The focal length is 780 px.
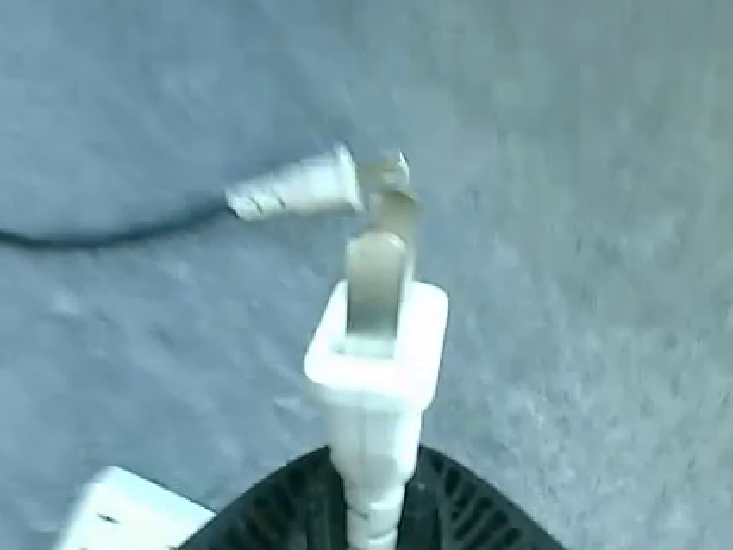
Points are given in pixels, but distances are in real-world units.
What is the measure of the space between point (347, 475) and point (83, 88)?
0.558ft

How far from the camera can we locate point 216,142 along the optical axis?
0.791 ft

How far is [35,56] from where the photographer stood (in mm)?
239

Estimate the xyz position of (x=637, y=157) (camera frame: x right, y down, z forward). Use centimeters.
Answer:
(8.5, -3.7, 24.1)

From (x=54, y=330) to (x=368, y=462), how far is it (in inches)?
6.49

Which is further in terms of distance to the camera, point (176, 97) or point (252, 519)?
point (176, 97)

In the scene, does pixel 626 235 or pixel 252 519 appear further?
pixel 626 235

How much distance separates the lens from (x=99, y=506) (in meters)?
0.235

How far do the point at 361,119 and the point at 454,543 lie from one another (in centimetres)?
16.1

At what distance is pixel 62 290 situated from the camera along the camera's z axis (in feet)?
0.803

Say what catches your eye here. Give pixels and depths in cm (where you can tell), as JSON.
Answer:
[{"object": "two-prong plug", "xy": [376, 366]}, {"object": "white outlet socket", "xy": [118, 530], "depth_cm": 23.4}]

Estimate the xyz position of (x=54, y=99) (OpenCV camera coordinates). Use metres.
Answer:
(-0.090, -0.051, 0.240)

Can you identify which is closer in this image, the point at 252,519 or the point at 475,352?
the point at 252,519

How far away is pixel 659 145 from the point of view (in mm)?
241

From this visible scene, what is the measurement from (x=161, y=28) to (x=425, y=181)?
0.088m

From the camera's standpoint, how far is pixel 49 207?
242 millimetres

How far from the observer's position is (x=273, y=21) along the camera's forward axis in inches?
9.40

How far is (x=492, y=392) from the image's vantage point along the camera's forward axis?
24.4cm
